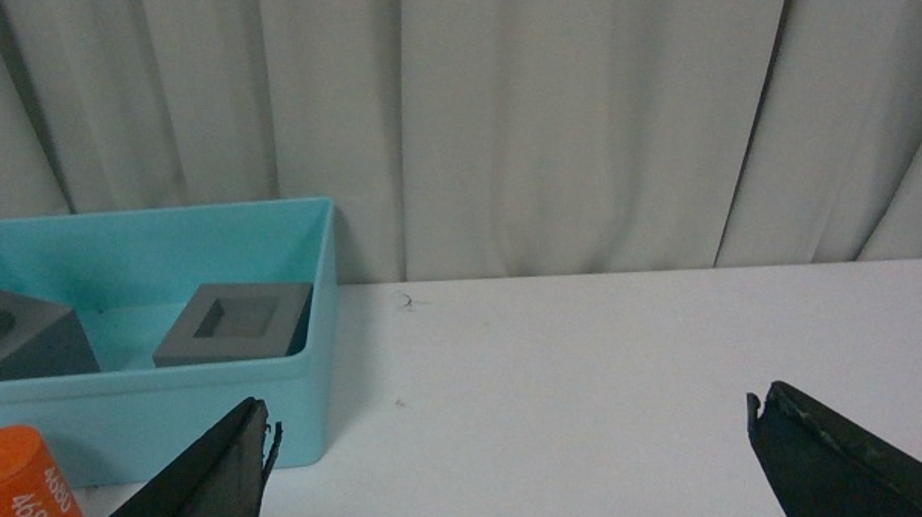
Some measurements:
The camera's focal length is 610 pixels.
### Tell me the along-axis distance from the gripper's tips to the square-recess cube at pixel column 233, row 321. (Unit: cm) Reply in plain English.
In the gripper's forward direction, the gap from the tips to the square-recess cube at pixel column 233, row 321 measures 28.9 cm.

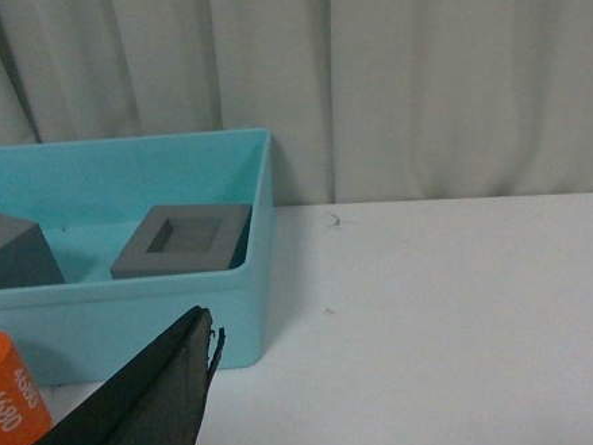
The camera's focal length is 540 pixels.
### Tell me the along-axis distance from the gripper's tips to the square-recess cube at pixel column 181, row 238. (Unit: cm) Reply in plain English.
In the gripper's forward direction, the gap from the tips to the square-recess cube at pixel column 181, row 238 measures 29.0 cm.

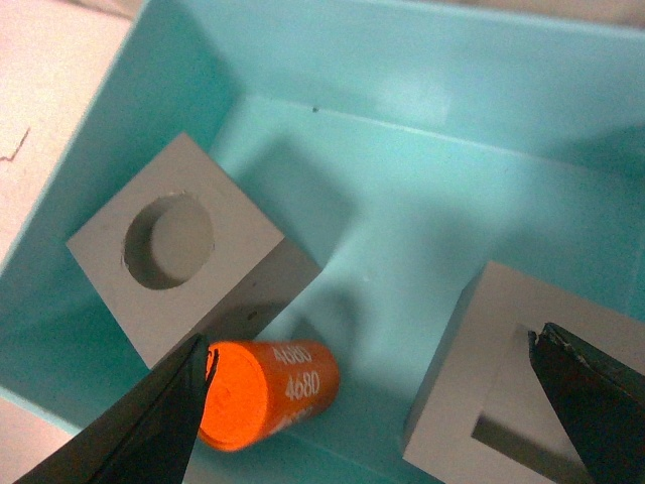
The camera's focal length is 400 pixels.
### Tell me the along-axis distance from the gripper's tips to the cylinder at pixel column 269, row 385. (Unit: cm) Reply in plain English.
In the gripper's forward direction, the gap from the tips to the cylinder at pixel column 269, row 385 measures 3.7 cm.

